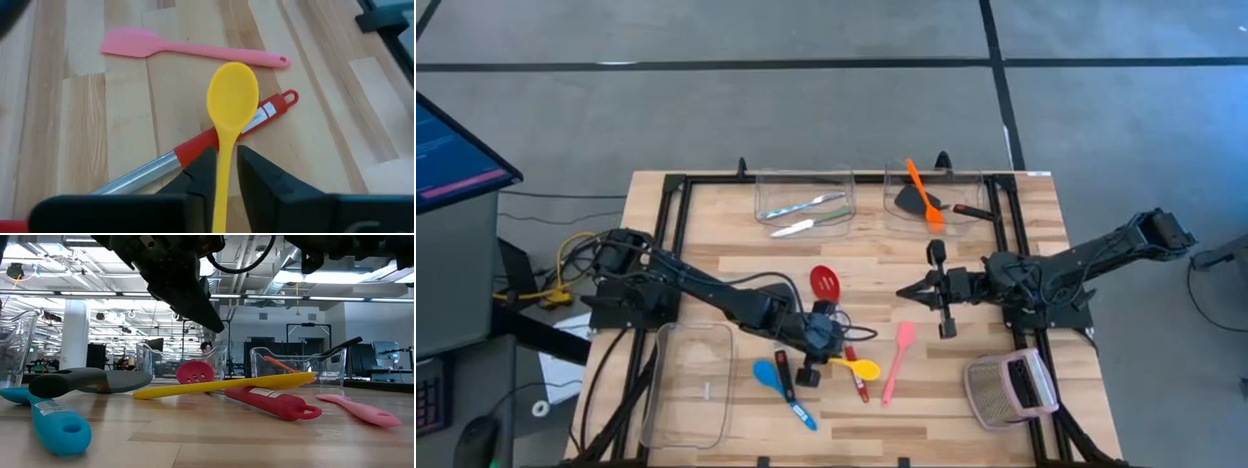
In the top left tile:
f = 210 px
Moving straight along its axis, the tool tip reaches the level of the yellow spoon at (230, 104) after 6.5 cm.
